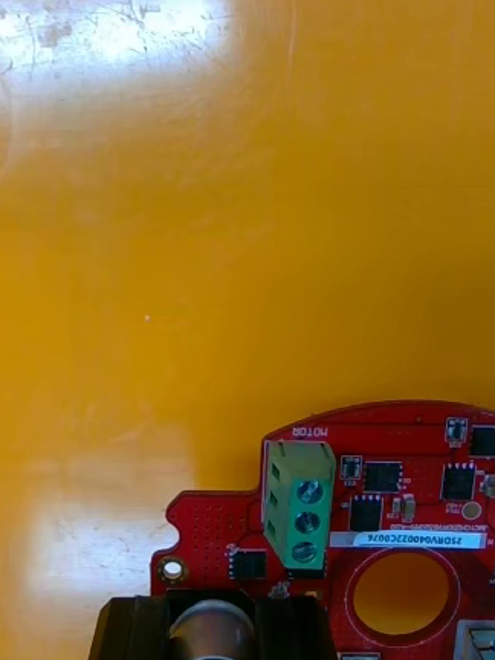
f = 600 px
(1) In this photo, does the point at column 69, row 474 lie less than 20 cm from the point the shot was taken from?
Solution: Yes
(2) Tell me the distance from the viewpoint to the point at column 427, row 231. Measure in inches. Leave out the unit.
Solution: 4.7
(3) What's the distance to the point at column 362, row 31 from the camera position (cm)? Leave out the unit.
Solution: 10.9
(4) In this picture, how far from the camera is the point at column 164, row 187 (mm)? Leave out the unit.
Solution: 118
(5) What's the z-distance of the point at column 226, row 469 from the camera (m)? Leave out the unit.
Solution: 0.134
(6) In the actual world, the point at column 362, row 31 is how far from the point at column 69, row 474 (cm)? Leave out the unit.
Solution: 11.0
